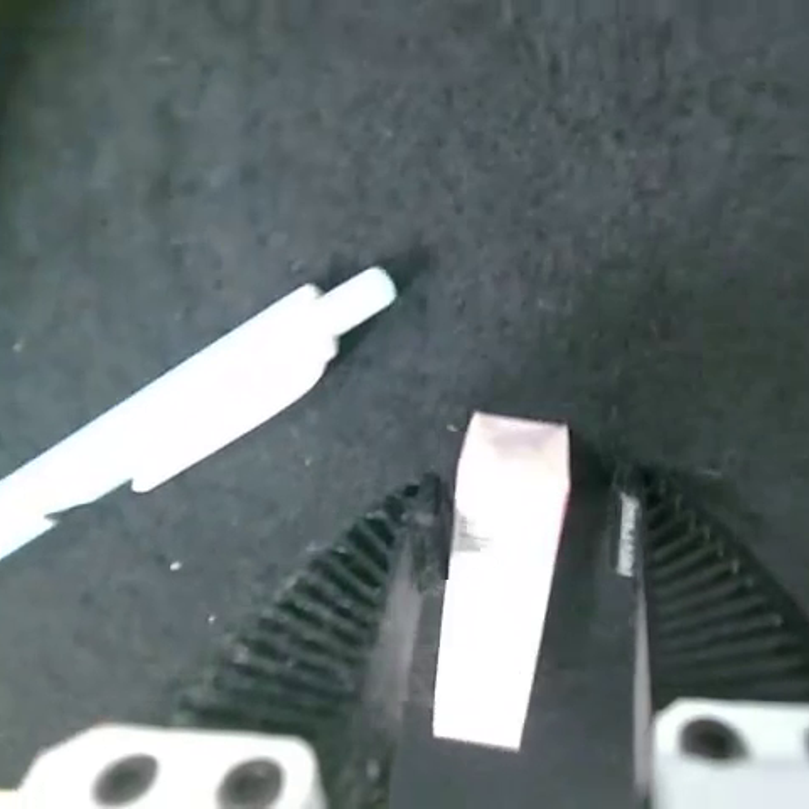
Q: What's the camera depth reading for the pinkish-white eraser?
(A) 13 cm
(B) 8 cm
A: (A)
